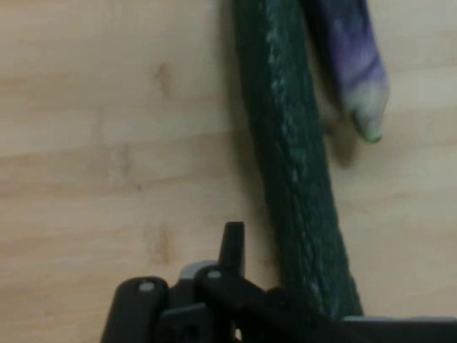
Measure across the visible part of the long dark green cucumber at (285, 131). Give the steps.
True size: about 3.8 cm
Edge pixels: (253, 138), (321, 124)
Size in pixels = sqrt((321 - 253)^2 + (138 - 124)^2) = 69 px
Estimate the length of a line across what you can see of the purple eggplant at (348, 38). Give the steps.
True size: about 3.2 cm
Edge pixels: (316, 47), (373, 32)
Size in pixels = sqrt((373 - 316)^2 + (47 - 32)^2) = 59 px
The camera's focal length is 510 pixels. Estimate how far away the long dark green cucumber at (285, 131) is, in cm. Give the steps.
Distance = focal length * true size / size in pixels = 510 * 3.8 / 69 = 28.1 cm
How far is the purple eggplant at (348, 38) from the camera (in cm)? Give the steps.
Distance = focal length * true size / size in pixels = 510 * 3.2 / 59 = 27.7 cm
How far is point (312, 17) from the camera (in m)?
0.29
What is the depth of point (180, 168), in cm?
28.8
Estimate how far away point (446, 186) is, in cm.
29.2
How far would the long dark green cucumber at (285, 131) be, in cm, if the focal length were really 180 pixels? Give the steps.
Distance = focal length * true size / size in pixels = 180 * 3.8 / 69 = 9.9 cm
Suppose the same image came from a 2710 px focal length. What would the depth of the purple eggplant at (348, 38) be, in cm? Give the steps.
Distance = focal length * true size / size in pixels = 2710 * 3.2 / 59 = 147.0 cm
